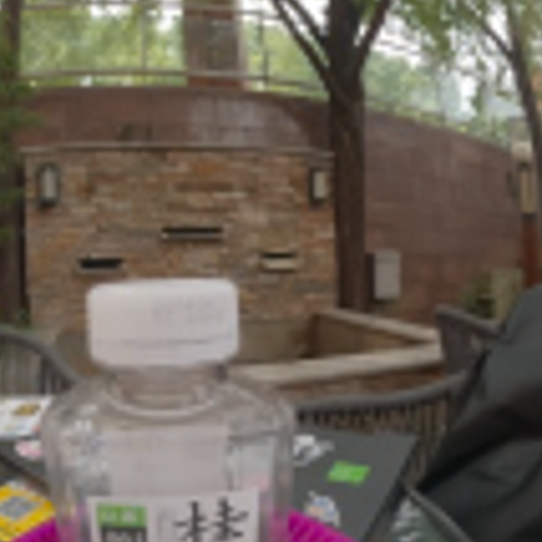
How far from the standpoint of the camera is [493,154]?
466.8 cm

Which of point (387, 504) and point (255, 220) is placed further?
point (255, 220)

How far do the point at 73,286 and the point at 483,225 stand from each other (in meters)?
4.228

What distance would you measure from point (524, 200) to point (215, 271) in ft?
10.379

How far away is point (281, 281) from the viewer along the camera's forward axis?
11.670 ft

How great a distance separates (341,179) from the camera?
370.9cm

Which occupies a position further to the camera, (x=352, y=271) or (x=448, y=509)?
(x=352, y=271)

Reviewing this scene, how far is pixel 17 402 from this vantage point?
1.853 feet

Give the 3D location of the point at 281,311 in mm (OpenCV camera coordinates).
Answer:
(86, 320, 3563)

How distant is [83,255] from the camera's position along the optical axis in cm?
297.6

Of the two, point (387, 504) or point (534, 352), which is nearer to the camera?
point (387, 504)

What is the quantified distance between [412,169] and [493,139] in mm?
1586

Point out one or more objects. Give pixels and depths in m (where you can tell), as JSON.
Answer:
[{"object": "water bottle", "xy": [169, 504]}, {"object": "brick wall", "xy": [189, 215], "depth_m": 3.267}]

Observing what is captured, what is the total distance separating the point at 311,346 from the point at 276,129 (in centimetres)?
183.2

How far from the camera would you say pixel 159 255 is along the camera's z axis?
3.186 metres

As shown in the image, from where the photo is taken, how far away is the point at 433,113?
426.1 cm

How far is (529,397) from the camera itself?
40.9 cm

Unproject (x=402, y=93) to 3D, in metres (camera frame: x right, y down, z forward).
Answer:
(1.402, -1.802, 4.093)
